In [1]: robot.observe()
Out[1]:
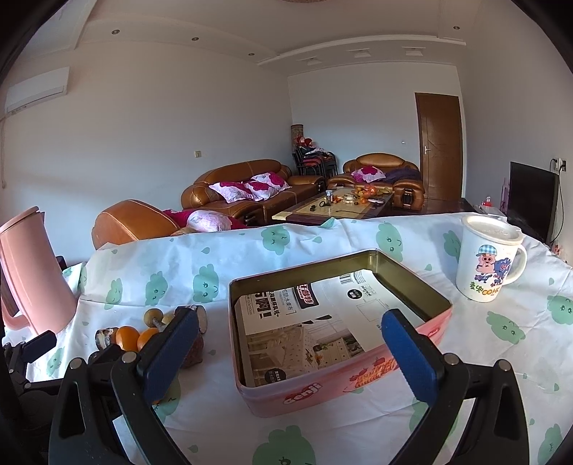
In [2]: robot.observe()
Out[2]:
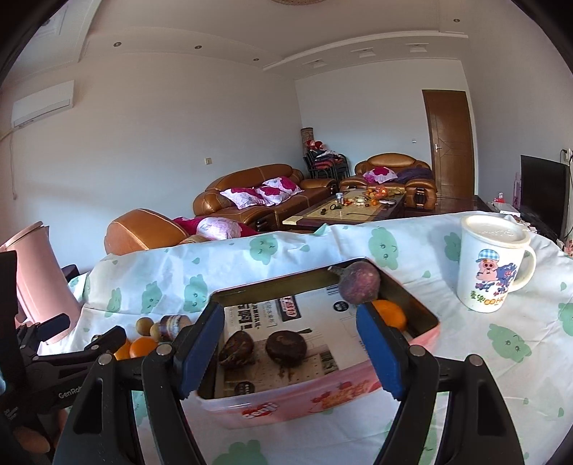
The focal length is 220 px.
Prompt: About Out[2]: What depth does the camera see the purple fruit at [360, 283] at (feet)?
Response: 0.7 feet.

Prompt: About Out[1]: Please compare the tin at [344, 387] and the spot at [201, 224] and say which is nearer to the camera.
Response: The tin at [344, 387].

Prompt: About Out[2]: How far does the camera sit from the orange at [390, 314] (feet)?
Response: 0.6 feet.

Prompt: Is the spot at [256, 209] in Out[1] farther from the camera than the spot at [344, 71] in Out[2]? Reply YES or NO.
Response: NO.

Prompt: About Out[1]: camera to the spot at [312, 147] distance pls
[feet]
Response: 13.4 feet.

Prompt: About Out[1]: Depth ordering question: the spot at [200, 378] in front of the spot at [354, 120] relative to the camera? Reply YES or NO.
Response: YES.

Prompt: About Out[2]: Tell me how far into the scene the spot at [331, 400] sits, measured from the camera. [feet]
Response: 0.4 feet.

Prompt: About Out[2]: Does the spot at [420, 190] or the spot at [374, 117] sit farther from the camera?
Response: The spot at [374, 117].

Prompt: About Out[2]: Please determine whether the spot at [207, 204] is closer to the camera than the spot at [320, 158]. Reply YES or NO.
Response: YES.

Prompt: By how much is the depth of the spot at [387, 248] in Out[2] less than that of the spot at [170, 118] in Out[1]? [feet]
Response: 6.3 feet.

